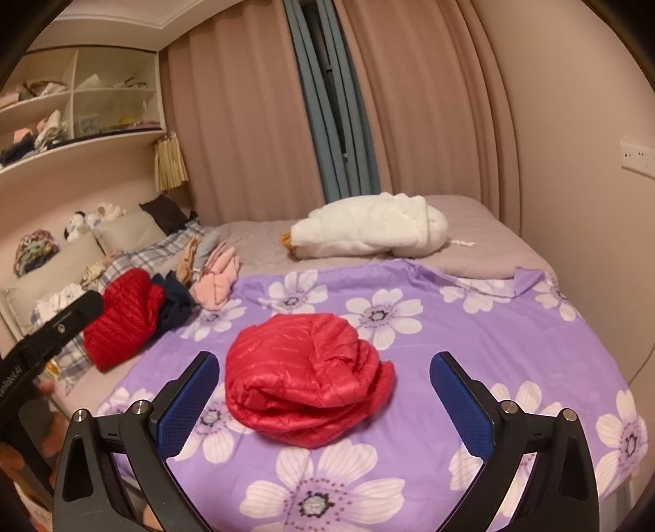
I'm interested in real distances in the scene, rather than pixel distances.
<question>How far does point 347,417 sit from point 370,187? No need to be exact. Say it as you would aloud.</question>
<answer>One thousand two hundred ninety-one millimetres.</answer>
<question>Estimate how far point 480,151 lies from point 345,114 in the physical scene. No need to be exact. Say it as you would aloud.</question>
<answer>Seven hundred ninety-seven millimetres.</answer>
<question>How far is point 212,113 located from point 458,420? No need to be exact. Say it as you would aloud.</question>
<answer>One thousand eight hundred sixty-seven millimetres.</answer>
